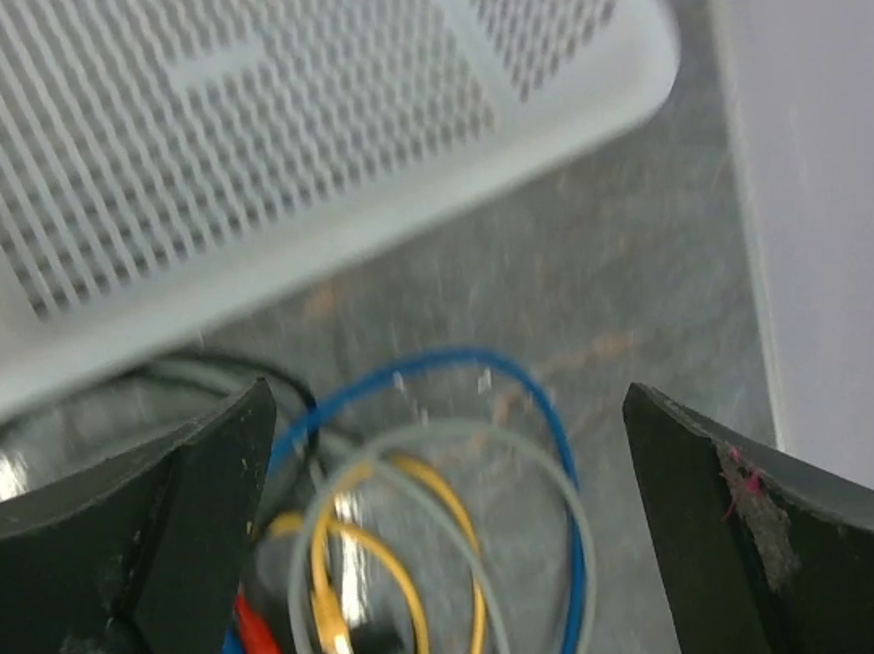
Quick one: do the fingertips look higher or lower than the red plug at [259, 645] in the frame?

higher

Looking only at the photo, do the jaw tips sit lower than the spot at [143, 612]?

no

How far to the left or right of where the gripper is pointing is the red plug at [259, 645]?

left 0.085 m

